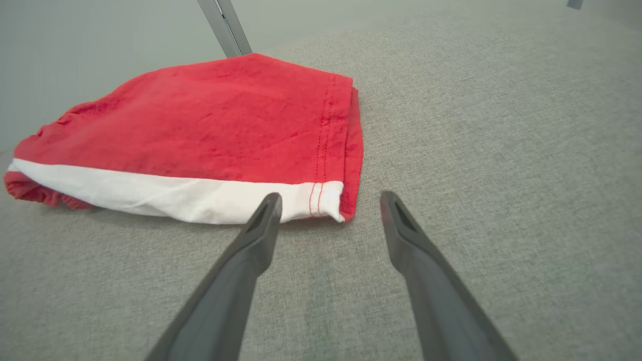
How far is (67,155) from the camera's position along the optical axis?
0.549 ft

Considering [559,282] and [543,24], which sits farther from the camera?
[543,24]

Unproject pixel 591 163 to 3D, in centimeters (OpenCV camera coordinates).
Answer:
(15.6, -1.0, 13.6)

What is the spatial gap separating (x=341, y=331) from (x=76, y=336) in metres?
0.162

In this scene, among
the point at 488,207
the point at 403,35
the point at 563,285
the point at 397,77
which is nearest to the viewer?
the point at 563,285

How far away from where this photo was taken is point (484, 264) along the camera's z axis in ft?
0.394

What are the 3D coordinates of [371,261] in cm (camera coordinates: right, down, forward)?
(2.7, 4.3, 13.2)

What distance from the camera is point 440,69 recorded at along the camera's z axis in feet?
0.712

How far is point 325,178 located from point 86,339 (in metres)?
0.173

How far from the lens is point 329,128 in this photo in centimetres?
17.3

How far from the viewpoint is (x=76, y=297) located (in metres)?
0.156

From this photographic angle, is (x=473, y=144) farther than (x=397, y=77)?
No

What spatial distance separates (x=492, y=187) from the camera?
0.140m

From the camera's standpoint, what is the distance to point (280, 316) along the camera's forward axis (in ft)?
0.415

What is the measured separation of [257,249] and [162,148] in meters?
0.124

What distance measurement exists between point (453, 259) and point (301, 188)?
0.090 metres

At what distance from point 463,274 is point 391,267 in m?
0.034

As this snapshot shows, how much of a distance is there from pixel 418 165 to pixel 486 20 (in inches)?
9.07

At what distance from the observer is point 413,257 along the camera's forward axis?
7.8 centimetres

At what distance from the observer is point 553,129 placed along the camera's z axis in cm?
15.4

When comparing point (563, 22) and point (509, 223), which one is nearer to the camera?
point (509, 223)

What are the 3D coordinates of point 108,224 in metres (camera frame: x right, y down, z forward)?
(-0.164, 0.034, 0.187)

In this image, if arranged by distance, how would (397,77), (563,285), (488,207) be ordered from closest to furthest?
1. (563,285)
2. (488,207)
3. (397,77)
